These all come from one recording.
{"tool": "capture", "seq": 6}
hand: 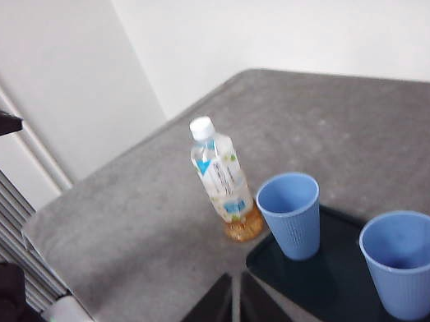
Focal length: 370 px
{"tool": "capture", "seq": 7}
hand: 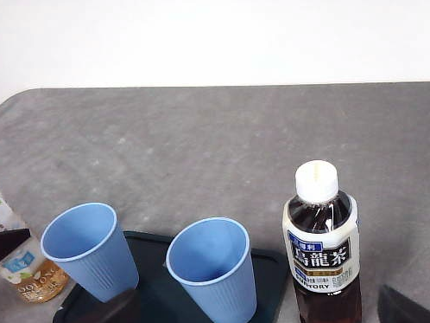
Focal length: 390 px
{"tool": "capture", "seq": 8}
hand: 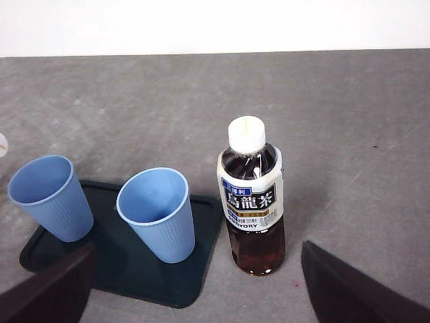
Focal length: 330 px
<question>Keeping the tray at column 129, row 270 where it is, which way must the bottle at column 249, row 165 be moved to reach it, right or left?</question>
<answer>Left.</answer>
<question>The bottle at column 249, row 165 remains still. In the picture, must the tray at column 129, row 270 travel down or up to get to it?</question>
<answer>Up.</answer>
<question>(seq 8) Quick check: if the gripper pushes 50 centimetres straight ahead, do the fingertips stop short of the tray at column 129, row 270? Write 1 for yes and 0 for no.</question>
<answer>0</answer>
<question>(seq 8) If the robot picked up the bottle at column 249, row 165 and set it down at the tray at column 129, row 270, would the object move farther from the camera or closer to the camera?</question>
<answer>Farther.</answer>
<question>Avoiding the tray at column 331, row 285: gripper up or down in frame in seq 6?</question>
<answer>Up.</answer>
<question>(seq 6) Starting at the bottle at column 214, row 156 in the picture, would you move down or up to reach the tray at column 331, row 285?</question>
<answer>Down.</answer>
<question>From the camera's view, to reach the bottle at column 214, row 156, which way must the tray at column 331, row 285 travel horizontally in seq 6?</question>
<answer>Left.</answer>
